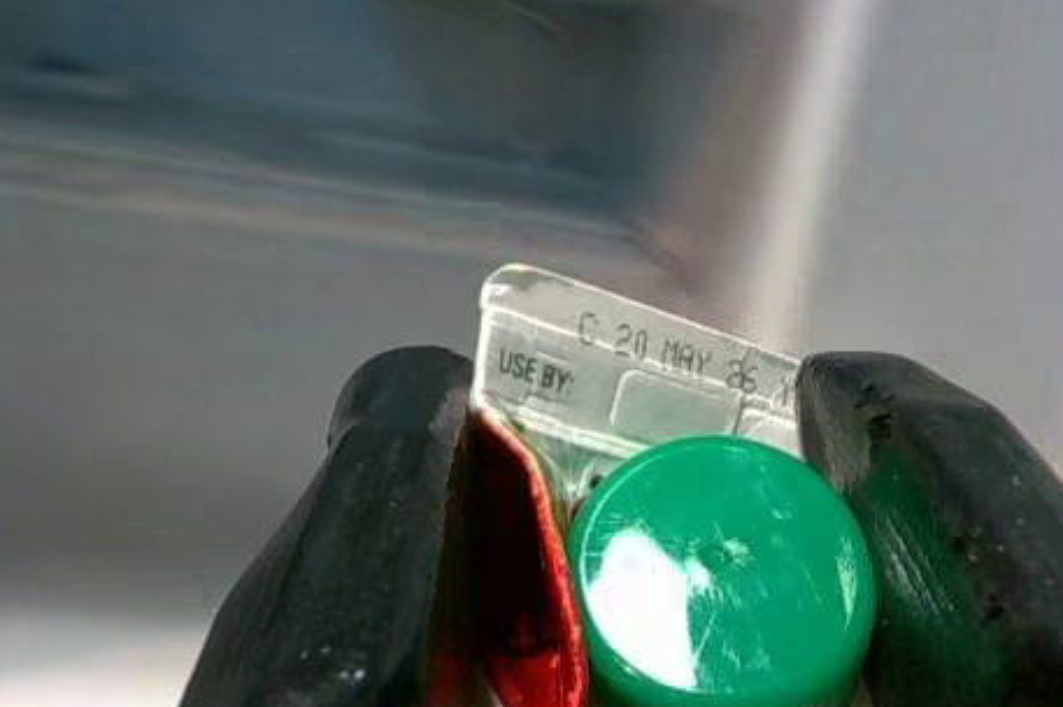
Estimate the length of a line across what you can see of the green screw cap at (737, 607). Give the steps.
Actual size ≈ 2.3 cm
Opposite edges: (588, 637), (873, 580)
Apparent size = √((873 − 588)² + (637 − 580)²) = 291 px
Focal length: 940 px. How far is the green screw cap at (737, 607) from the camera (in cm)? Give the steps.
Depth = focal length × actual size / apparent size = 940 × 2.3 / 291 = 7.4 cm
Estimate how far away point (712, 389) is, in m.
0.103
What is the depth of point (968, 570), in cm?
6.3
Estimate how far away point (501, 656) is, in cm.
7.5
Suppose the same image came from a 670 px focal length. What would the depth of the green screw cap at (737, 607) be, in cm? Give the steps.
Depth = focal length × actual size / apparent size = 670 × 2.3 / 291 = 5.3 cm
